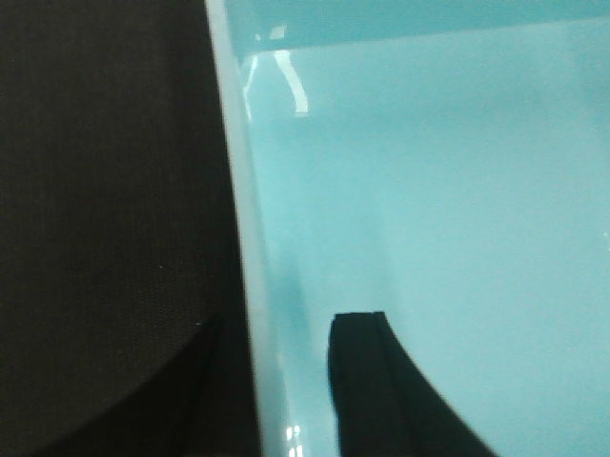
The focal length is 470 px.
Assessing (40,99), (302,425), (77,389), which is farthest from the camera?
(40,99)

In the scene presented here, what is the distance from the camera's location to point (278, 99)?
0.205 meters

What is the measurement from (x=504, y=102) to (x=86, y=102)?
0.197m

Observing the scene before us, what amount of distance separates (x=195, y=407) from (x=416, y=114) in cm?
16.9

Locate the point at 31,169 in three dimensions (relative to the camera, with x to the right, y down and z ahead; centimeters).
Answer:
(-12.2, -1.8, 21.9)

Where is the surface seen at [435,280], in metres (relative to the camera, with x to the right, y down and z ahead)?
(0.058, 0.030, 0.197)

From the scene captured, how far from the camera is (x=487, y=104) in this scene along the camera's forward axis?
212mm

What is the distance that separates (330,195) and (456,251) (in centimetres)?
5.8

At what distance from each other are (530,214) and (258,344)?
0.128 m

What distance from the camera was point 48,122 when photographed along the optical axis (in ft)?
0.741

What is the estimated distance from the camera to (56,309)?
0.679 ft

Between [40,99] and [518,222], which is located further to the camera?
[40,99]

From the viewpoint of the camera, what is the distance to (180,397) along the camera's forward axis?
0.239 feet

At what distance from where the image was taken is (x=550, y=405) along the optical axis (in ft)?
0.626

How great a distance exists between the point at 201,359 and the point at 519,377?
15.8 centimetres

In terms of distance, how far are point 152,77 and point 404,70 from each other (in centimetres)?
12.4

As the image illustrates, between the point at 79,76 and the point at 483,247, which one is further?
the point at 79,76

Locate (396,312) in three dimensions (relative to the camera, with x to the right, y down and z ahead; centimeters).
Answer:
(4.2, 4.3, 19.2)

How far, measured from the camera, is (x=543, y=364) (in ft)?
0.635

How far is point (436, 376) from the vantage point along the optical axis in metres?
0.189

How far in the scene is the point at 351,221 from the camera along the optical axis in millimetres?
199

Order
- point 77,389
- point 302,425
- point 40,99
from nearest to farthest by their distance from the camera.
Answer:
point 302,425, point 77,389, point 40,99
